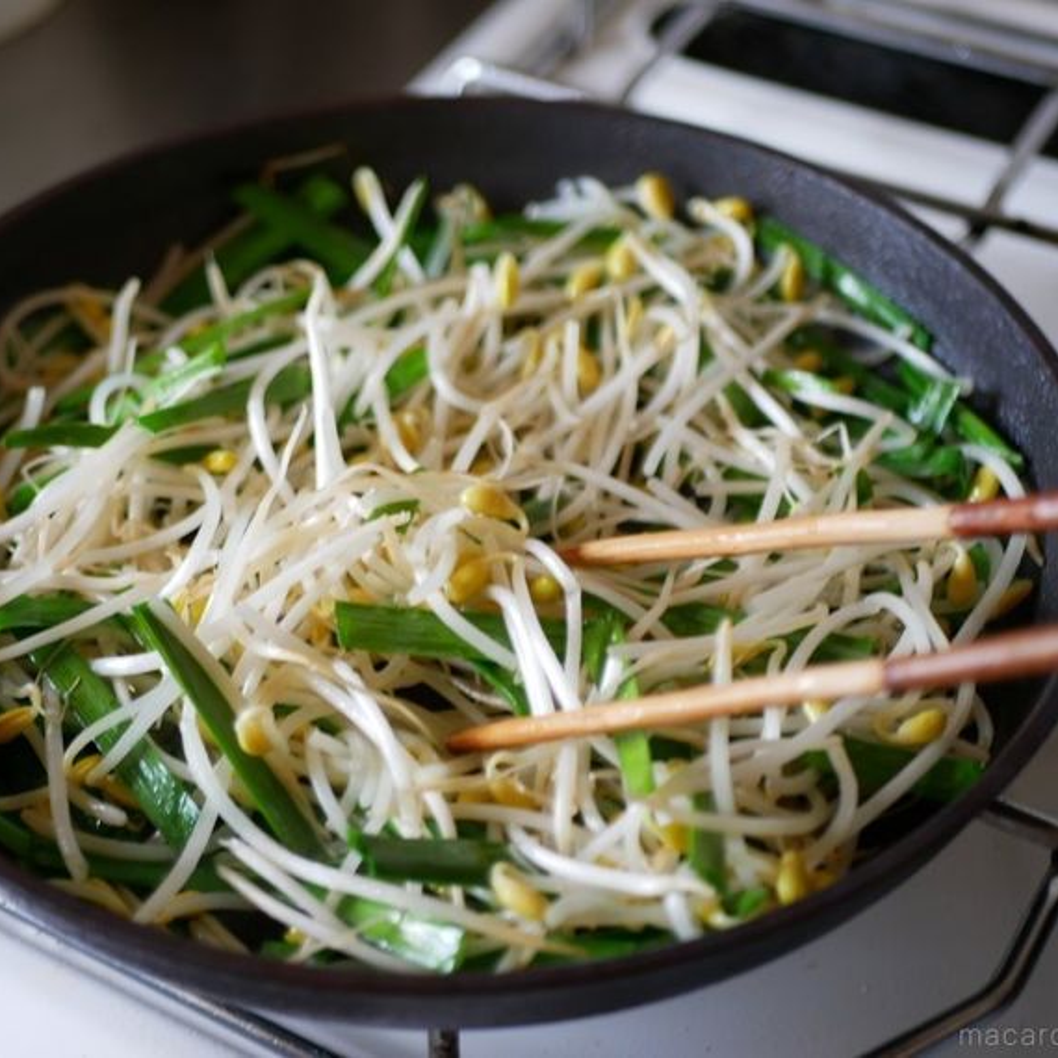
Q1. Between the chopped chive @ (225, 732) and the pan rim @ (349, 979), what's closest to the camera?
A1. The pan rim

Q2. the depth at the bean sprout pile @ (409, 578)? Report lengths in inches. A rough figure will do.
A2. 19 inches

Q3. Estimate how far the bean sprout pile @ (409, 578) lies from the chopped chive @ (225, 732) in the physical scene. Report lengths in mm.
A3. 53 millimeters

